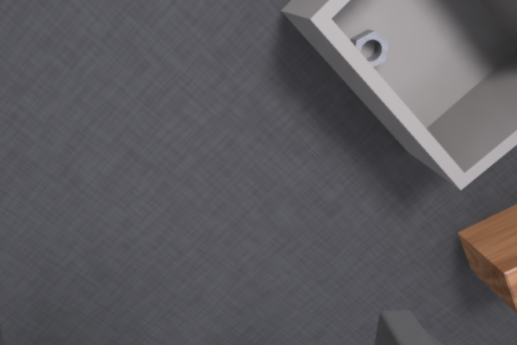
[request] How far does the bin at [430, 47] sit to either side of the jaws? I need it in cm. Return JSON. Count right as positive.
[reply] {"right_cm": 12.3}
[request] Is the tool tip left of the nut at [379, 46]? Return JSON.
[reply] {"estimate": true}
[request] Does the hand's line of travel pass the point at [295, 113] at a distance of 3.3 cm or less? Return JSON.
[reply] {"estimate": false}
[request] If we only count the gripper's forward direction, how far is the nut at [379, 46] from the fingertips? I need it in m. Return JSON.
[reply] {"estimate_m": 0.139}
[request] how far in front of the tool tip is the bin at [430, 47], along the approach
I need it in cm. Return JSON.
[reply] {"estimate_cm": 14.6}
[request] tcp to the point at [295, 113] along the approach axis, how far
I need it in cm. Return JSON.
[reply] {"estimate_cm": 14.7}
